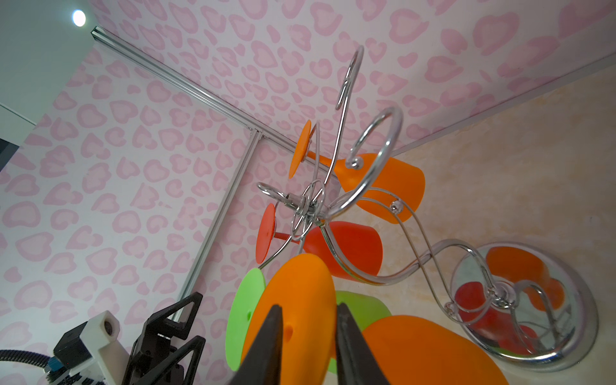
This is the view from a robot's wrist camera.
From where the picture was taken, the spot at pixel x=50, y=279 is about 584 mm away.
In this image, the depth of the spot at pixel x=550, y=16 is roughly 307 mm.
The spot at pixel x=349, y=362 sits 65 mm from the camera.
Looking through the camera, the spot at pixel x=305, y=92 is about 617 mm away.
Between the spot at pixel x=481, y=103 and the spot at pixel x=50, y=279, the distance is 1144 mm.
Of the spot at pixel x=176, y=46 and the spot at pixel x=481, y=103, the more remote from the camera is the spot at pixel x=176, y=46.
